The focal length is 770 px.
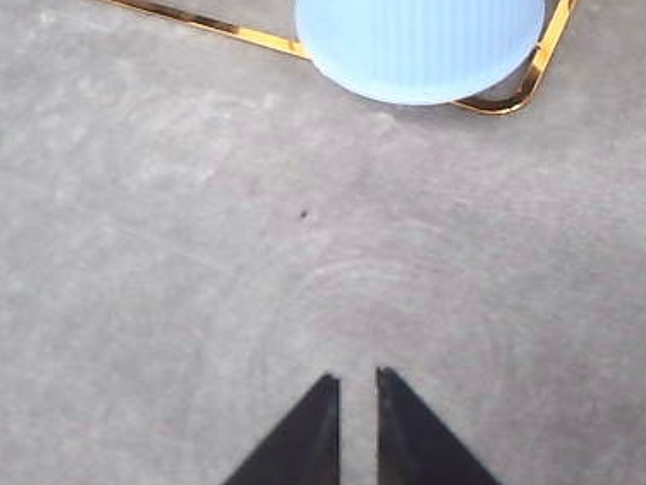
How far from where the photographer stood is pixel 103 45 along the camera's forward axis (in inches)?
13.56

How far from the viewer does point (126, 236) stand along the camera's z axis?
29.4 cm

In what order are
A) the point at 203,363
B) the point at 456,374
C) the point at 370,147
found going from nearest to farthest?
1. the point at 456,374
2. the point at 203,363
3. the point at 370,147

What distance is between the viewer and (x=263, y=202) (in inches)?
11.29

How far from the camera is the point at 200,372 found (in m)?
0.26

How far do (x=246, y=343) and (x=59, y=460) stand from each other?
0.230 feet

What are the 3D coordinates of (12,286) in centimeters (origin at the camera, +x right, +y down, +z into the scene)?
(-11.5, 1.6, 29.6)

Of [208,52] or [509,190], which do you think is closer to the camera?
[509,190]

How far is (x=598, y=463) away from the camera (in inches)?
8.63

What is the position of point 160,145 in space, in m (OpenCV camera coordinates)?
(-0.064, -0.039, 0.311)

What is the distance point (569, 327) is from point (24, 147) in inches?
8.97

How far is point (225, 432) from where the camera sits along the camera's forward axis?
0.821 feet

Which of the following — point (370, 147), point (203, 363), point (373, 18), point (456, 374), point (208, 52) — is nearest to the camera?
point (373, 18)

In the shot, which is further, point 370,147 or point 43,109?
point 43,109

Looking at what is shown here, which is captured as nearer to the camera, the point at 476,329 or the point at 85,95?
the point at 476,329

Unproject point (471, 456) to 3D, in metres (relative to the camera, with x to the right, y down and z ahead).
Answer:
(0.018, 0.027, 0.097)

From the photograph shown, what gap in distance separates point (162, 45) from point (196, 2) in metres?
0.03

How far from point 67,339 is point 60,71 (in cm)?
12.8

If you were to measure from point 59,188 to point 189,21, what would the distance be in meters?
0.09

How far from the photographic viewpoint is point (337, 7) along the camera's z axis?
224mm

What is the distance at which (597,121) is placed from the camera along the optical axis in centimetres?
26.9

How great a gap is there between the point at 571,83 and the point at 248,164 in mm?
124

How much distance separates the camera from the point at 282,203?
0.933 ft
